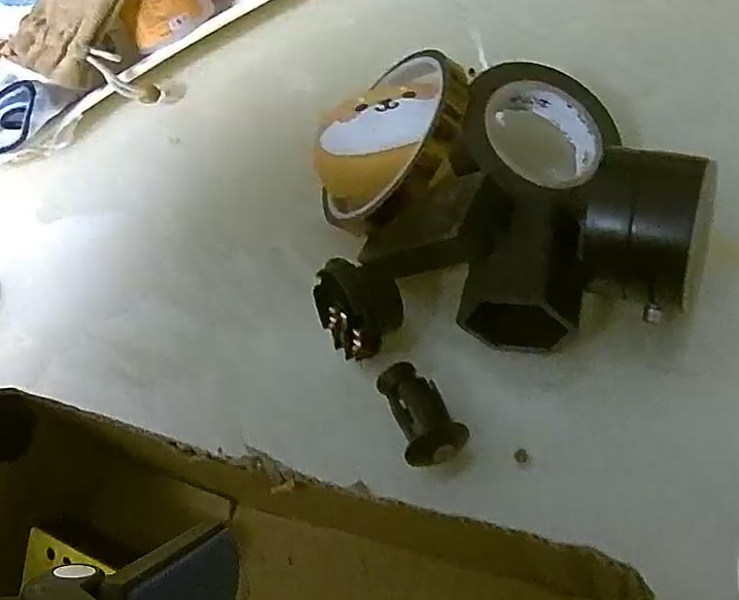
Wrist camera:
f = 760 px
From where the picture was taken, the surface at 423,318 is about 32 centimeters away.
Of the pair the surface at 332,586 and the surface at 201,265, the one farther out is the surface at 201,265.
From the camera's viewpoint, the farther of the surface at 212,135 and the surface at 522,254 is the surface at 212,135.
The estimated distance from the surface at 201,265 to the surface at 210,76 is 13 centimeters.
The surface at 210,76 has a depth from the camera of 44 centimeters.
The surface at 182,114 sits 43 centimeters from the camera.
